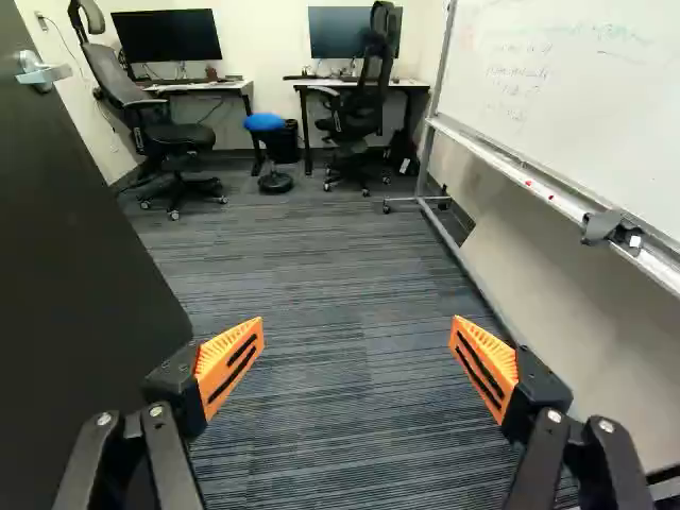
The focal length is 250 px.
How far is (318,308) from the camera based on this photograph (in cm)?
129.0

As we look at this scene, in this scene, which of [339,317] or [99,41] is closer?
[339,317]

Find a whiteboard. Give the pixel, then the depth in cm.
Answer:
[574, 91], 73.1 cm

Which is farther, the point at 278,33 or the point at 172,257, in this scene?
the point at 278,33

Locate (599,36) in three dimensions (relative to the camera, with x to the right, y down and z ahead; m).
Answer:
(0.679, -0.619, 0.643)

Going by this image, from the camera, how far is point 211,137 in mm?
1860

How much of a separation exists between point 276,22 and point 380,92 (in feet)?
4.60

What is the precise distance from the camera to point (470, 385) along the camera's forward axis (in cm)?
100.2

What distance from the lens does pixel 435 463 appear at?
2.654ft

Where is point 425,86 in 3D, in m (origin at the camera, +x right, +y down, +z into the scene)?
(0.694, -1.626, 2.276)

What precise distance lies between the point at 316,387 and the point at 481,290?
936 mm

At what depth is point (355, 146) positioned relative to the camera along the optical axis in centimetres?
222.2

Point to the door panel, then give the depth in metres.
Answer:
[75,255], 0.588 metres

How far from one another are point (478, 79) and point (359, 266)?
3.601ft

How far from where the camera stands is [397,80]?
250.6cm

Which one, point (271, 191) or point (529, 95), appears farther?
point (271, 191)

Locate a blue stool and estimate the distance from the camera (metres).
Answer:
[266,123], 1.924 metres

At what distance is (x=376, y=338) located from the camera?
3.823ft

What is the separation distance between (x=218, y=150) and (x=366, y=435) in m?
3.25

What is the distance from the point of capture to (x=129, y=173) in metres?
2.48
